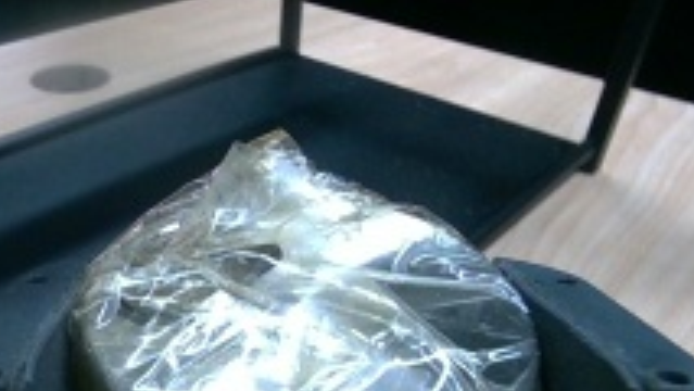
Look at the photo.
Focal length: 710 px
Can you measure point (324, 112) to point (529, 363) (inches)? 12.7
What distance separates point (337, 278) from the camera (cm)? 8.5
